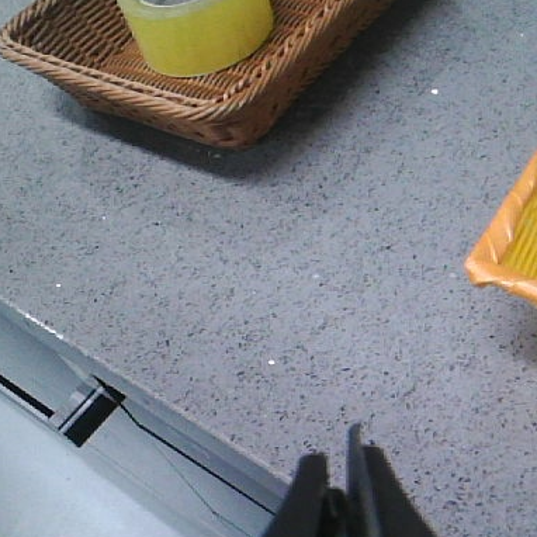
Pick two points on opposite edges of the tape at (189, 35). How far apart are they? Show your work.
Actual span ~ 10.1 cm
Edges: (134, 35), (267, 35)
Span in pixels = 267 - 134 = 133 px
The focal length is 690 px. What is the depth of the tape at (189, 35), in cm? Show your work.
Distance from the camera = focal length * actual span / span in pixels = 690 * 10.1 / 133 = 52.4 cm
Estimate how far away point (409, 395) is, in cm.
35.3
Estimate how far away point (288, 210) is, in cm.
45.0
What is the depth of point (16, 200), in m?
0.51
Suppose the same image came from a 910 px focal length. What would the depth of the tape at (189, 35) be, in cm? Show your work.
Distance from the camera = focal length * actual span / span in pixels = 910 * 10.1 / 133 = 69.1 cm
